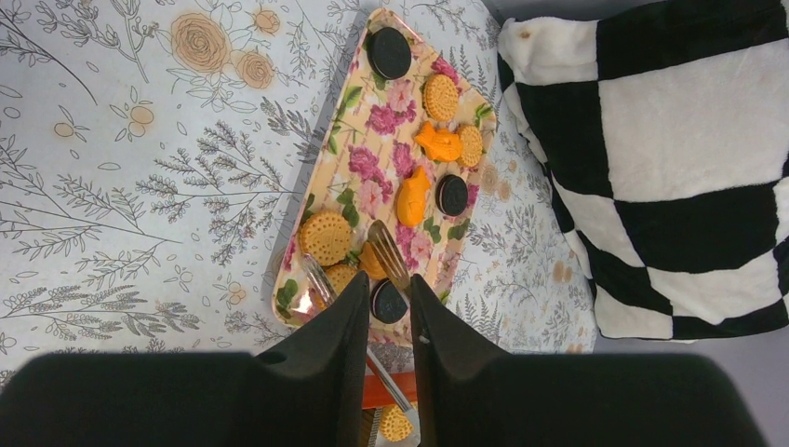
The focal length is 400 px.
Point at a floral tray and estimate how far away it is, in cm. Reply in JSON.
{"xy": [370, 155], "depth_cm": 38.1}
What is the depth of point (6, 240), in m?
0.222
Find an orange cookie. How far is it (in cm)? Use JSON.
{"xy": [442, 98], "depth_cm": 42.4}
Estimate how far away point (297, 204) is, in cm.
34.0
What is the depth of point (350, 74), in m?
0.344
